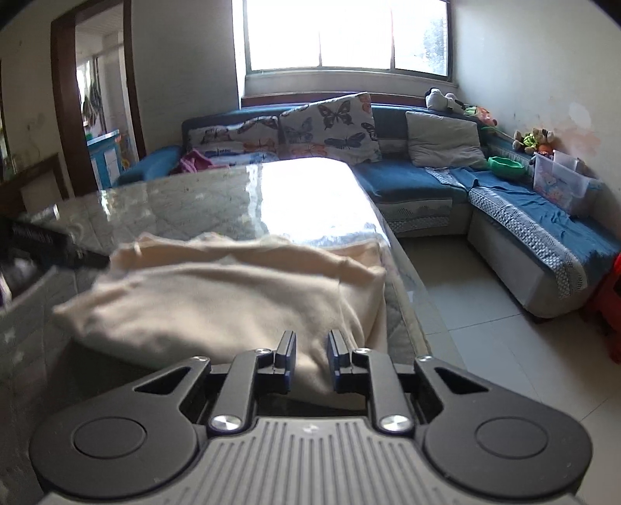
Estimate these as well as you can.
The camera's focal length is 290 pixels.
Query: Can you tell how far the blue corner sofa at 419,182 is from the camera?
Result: ~1.45 m.
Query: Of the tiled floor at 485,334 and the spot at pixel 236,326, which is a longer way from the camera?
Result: The tiled floor at 485,334.
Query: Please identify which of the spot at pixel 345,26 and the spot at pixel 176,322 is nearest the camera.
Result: The spot at pixel 176,322.
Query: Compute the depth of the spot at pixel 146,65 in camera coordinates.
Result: ~1.45 m.
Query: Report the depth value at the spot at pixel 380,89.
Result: ~2.29 m.
